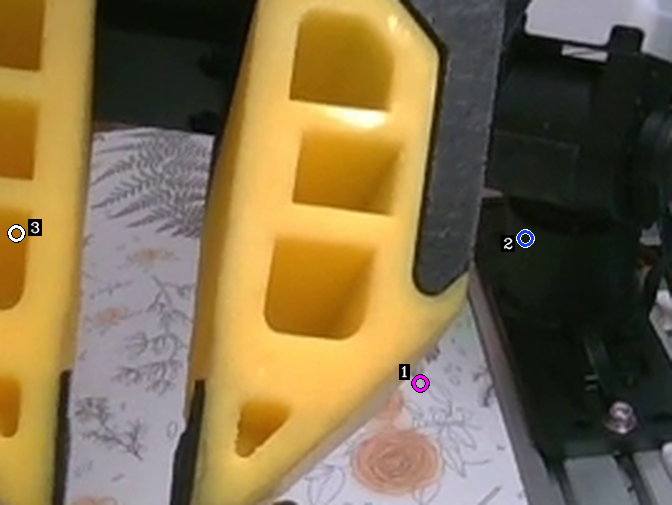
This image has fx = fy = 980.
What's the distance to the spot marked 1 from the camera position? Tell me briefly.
About 47.2cm from the camera.
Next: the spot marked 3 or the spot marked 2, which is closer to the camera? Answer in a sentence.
The spot marked 3 is in front.
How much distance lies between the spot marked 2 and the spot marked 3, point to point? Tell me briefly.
Straight line: 38.0cm.
